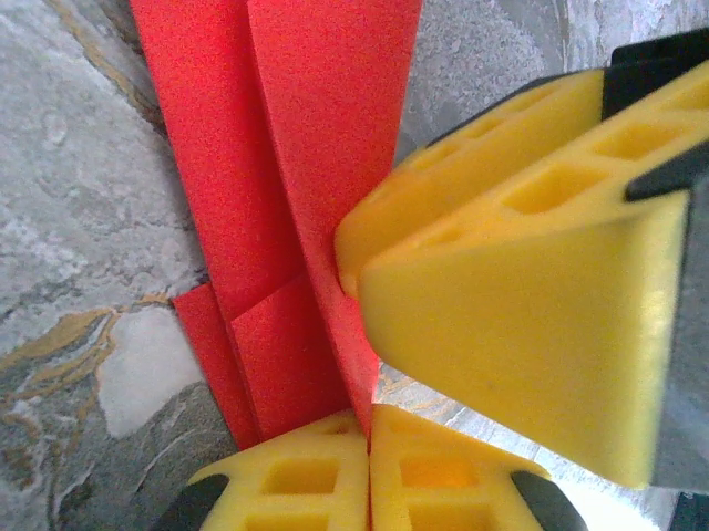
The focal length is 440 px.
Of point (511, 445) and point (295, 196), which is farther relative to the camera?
point (511, 445)

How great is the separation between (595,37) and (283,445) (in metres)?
0.233

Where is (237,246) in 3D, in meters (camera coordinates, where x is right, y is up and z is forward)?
(-0.021, 0.003, 0.075)

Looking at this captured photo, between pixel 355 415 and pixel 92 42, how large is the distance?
0.245ft

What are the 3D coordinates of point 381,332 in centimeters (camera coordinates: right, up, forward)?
(0.3, -1.0, 6.3)

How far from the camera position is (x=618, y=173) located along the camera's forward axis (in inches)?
1.90

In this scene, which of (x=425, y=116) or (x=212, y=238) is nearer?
(x=212, y=238)

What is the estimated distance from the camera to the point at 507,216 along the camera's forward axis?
0.054 meters

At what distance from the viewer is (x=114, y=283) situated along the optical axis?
0.064m

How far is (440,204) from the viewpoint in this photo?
82mm

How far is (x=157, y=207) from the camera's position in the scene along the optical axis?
6.9cm

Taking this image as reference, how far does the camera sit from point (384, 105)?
0.099m

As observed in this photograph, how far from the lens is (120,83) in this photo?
0.213ft

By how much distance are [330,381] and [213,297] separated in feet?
0.100

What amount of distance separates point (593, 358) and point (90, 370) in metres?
0.066

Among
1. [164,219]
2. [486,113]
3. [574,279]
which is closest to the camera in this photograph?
[574,279]

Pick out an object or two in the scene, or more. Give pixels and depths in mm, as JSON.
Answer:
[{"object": "paper", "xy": [310, 144], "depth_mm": 84}]

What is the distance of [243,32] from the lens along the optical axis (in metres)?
0.074
